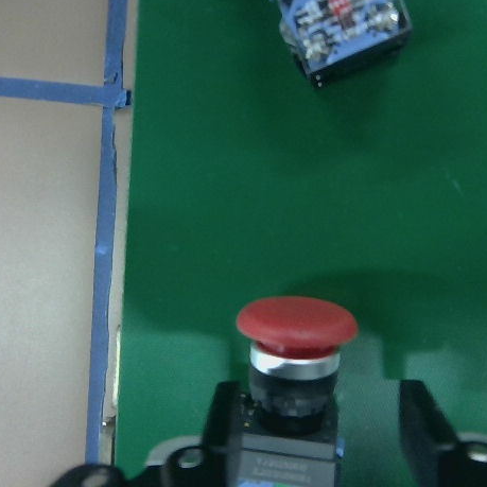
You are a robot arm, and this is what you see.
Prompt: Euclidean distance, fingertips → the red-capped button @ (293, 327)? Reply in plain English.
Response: Distance from the claw tips to the red-capped button @ (293, 327) is estimated at 3.4 cm.

